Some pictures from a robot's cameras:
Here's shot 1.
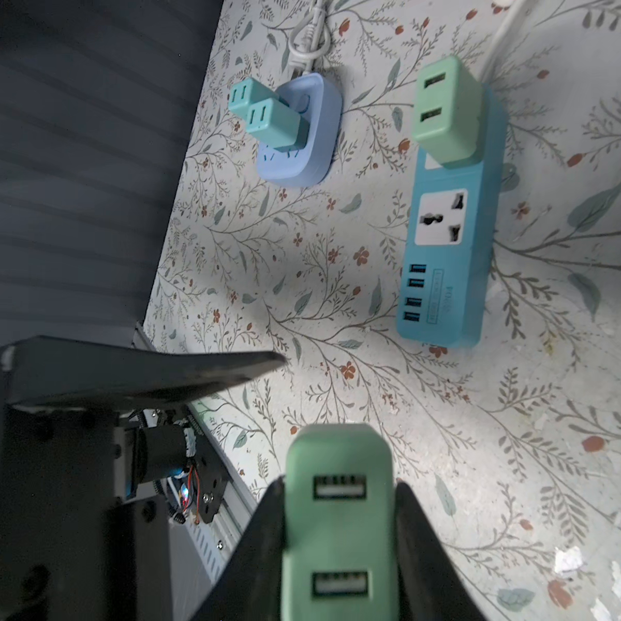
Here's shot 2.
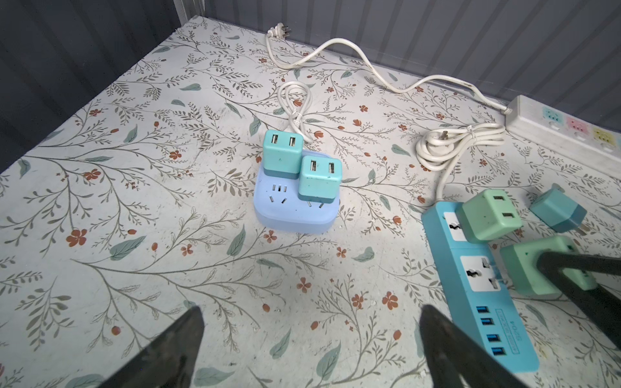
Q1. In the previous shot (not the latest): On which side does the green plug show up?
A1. right

